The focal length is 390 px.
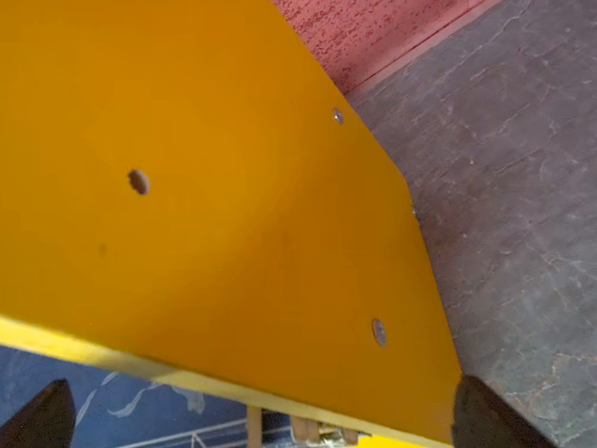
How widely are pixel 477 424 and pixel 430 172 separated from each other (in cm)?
29.7

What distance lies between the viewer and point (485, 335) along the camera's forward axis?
293mm

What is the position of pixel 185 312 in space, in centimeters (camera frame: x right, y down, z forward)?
(-2.6, 1.9, 9.1)

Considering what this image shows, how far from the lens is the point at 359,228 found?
214 millimetres

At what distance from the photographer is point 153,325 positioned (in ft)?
0.270

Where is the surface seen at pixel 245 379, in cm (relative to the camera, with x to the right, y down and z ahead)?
(-1.4, 3.5, 10.1)

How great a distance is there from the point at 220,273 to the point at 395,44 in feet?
1.374

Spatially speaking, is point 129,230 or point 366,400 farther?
point 366,400

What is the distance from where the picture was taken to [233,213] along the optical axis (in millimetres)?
119

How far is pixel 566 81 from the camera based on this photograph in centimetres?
32.6

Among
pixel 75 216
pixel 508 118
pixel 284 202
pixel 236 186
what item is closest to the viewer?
pixel 75 216

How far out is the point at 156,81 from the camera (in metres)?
0.108

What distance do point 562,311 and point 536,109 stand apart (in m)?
0.150

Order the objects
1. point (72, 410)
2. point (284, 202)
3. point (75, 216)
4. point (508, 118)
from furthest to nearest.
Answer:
point (508, 118), point (284, 202), point (72, 410), point (75, 216)

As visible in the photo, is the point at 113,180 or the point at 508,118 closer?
the point at 113,180

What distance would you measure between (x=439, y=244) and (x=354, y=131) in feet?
0.392

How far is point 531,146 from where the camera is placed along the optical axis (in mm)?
322

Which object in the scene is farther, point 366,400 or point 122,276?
point 366,400

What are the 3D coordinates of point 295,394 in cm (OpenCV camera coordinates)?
(-0.2, 4.4, 11.8)

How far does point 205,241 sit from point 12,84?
55 mm

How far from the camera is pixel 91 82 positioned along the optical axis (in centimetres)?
8.6

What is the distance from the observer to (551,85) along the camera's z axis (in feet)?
1.089

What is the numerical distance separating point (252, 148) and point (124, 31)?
0.057m
